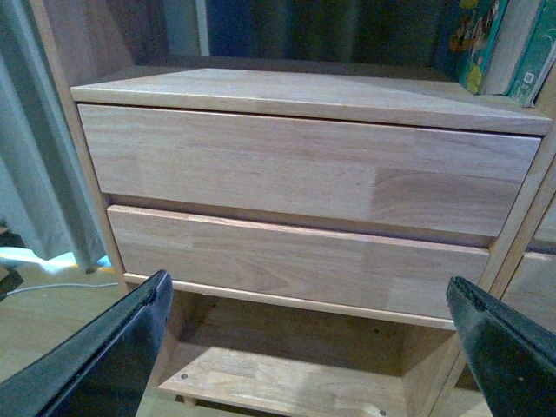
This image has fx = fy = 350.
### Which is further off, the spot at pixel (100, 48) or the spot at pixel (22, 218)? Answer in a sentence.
Of the pair the spot at pixel (100, 48) and the spot at pixel (22, 218), the one farther out is the spot at pixel (22, 218).

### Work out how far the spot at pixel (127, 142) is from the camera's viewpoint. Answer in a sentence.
Looking through the camera, the spot at pixel (127, 142) is about 44.9 centimetres away.

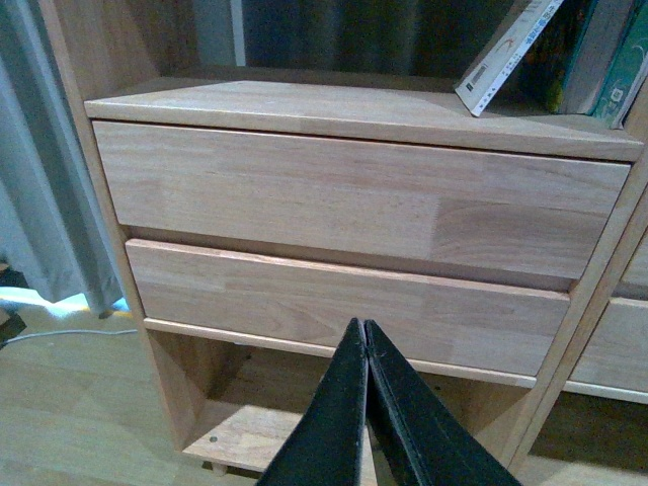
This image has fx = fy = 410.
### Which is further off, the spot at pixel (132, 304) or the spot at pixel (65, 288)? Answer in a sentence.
Of the pair the spot at pixel (132, 304) and the spot at pixel (65, 288), the one farther out is the spot at pixel (65, 288).

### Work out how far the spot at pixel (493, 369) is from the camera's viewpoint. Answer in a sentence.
Looking through the camera, the spot at pixel (493, 369) is about 51.7 centimetres away.

